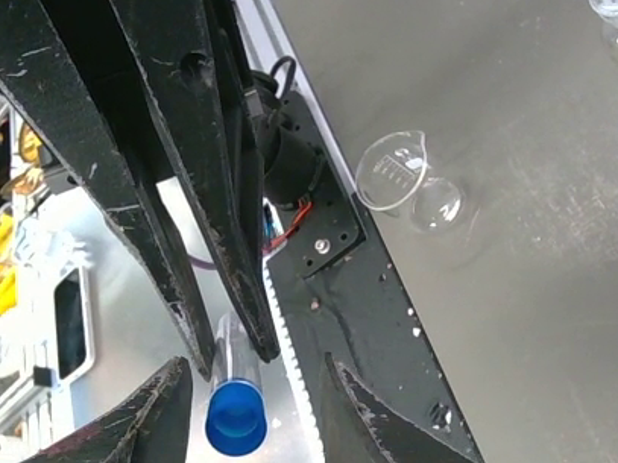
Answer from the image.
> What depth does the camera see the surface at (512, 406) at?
About 39.0 cm.
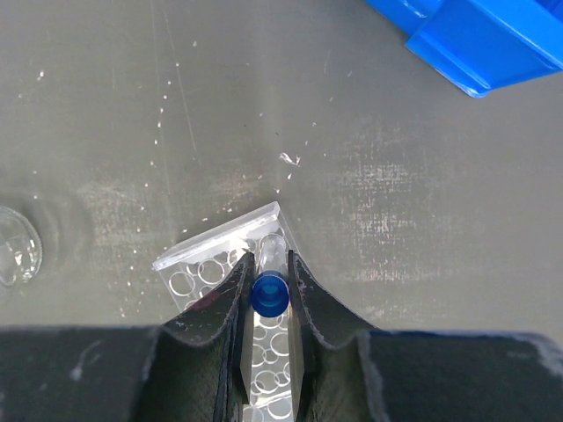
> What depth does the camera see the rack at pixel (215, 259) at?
About 22.3 cm.
